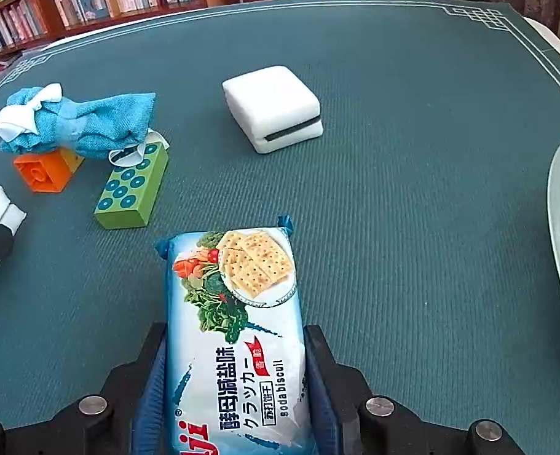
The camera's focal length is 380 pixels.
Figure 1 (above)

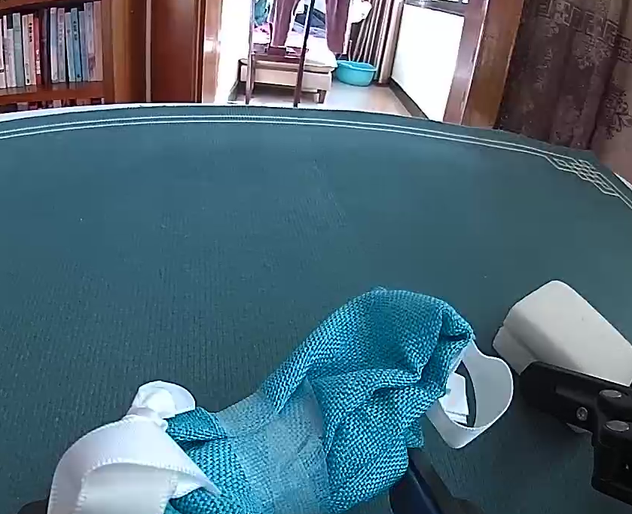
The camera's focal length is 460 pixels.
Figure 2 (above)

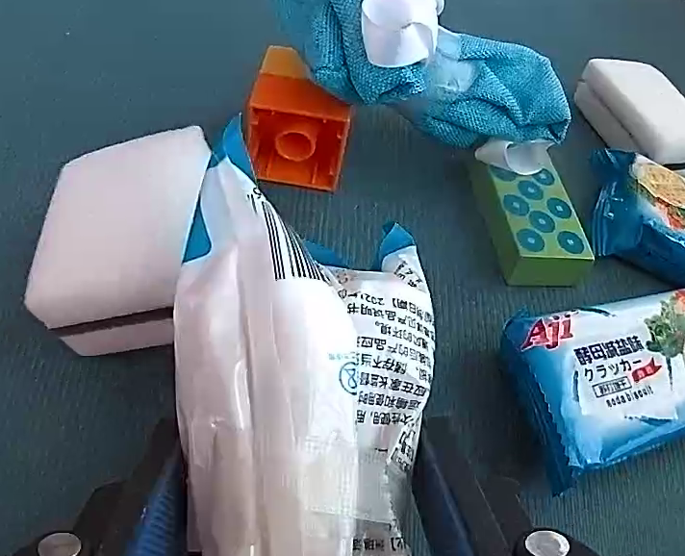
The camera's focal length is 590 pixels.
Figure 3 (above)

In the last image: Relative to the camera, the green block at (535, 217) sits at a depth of 18.9 cm.
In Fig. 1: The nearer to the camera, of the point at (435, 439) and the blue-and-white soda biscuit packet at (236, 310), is the point at (435, 439).
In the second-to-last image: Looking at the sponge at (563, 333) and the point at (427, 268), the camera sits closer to the sponge at (563, 333).
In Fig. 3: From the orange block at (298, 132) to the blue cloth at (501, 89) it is 6.8 cm.
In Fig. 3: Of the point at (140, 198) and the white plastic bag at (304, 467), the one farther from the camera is the point at (140, 198).
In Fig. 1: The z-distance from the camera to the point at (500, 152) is 21.0 cm.
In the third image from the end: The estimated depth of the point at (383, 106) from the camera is 25.0 cm.
